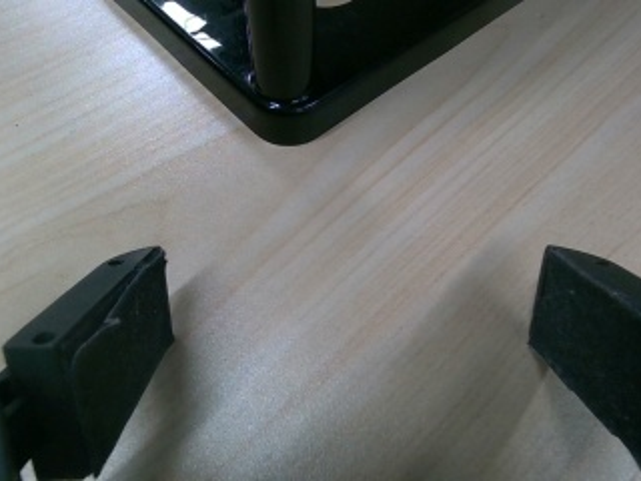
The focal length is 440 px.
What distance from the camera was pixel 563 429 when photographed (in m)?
0.095

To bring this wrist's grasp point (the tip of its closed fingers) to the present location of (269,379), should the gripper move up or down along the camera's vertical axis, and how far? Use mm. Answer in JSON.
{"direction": "down", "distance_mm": 24}

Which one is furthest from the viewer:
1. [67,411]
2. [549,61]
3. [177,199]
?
[549,61]

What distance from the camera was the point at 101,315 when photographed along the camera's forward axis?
0.067m

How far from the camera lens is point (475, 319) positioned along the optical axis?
4.15 inches

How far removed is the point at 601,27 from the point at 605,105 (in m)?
0.039

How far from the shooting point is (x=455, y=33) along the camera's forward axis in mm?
144

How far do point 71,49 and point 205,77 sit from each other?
0.172ft

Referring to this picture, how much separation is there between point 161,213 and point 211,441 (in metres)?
0.059

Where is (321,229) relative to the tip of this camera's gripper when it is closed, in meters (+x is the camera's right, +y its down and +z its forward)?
(-0.006, -0.011, 0.002)

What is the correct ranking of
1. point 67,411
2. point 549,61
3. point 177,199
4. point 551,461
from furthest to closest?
point 549,61
point 177,199
point 551,461
point 67,411

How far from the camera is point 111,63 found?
142 mm

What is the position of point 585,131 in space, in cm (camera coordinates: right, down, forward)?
(8.1, -3.3, 13.4)

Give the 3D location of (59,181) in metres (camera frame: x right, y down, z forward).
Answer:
(-0.074, -0.017, 0.120)

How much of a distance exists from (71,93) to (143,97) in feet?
0.077

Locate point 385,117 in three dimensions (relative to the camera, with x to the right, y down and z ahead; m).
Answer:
(0.020, -0.038, 0.134)

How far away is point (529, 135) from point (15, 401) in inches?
5.49

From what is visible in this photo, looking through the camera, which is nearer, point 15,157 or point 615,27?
point 15,157

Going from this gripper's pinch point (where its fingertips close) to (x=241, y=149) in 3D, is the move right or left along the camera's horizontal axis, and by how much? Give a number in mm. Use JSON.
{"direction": "left", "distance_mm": 30}

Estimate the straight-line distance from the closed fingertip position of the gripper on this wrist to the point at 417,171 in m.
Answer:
0.036

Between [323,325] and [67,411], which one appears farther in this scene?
[323,325]

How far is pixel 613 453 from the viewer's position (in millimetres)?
92

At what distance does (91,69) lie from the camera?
0.460ft

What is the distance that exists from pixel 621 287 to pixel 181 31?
132 millimetres

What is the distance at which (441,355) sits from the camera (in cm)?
10.1

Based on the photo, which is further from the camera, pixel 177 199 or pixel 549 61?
pixel 549 61

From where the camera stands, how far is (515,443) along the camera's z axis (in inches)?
3.66
